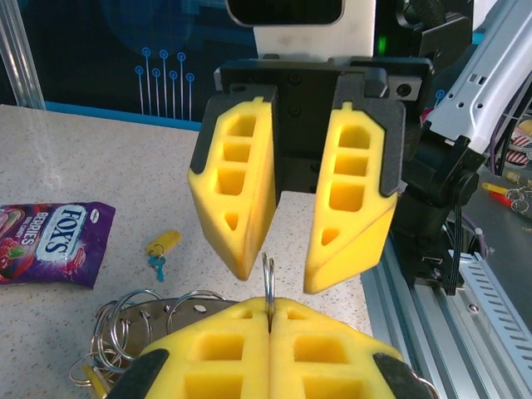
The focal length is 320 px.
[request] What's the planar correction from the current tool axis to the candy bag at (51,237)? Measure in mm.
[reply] left 230 mm; down 116 mm
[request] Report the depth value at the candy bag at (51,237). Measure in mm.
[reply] 337 mm
